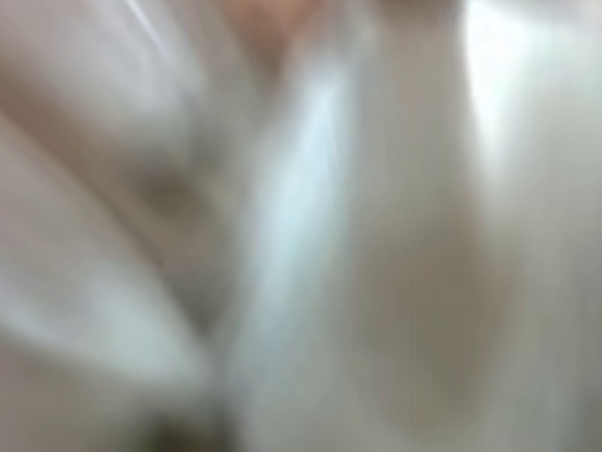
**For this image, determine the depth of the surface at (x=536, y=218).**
12.8 cm

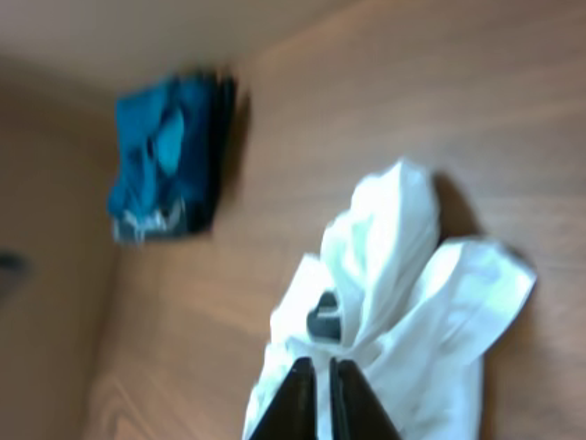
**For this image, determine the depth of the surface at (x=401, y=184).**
32.3 cm

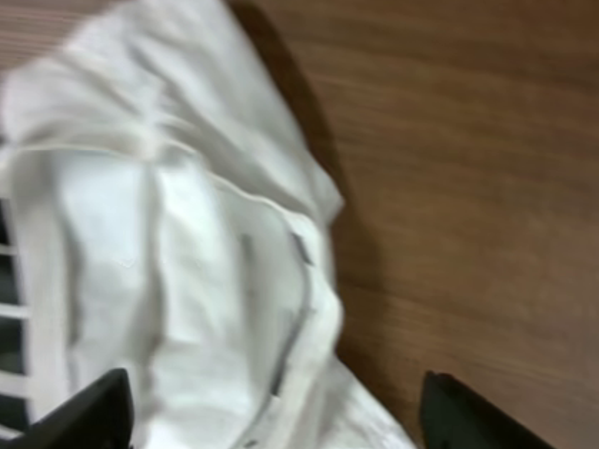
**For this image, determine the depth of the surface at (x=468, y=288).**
19.7 cm

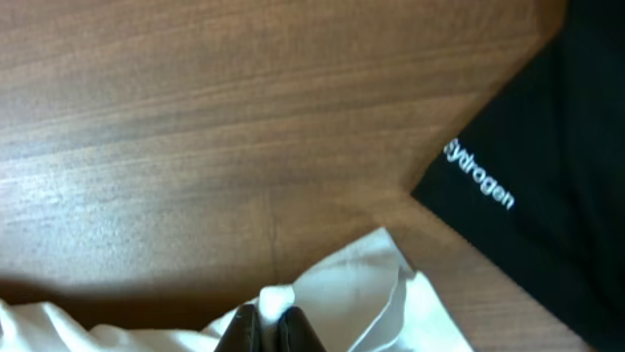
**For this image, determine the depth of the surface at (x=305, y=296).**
24.4 cm

